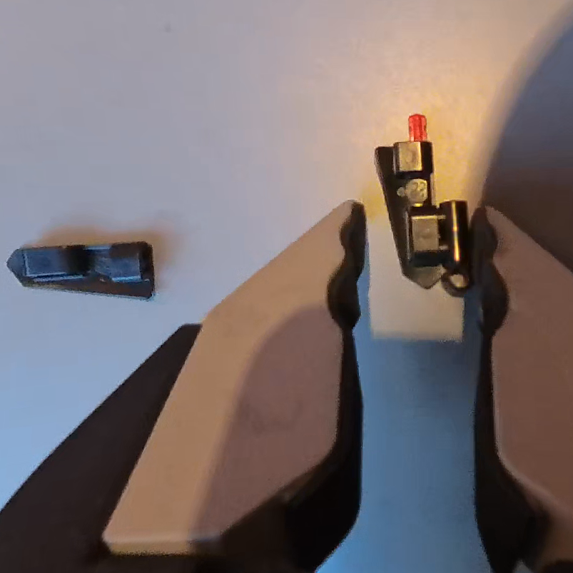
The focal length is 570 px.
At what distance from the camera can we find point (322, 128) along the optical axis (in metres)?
0.16

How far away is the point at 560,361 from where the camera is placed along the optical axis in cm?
8.0

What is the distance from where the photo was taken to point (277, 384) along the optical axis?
8.6 cm

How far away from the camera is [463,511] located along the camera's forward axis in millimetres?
150

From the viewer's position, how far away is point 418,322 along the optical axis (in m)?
0.15

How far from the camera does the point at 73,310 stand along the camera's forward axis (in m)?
0.17

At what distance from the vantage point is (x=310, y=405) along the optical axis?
0.268ft

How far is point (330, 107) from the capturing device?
156 mm
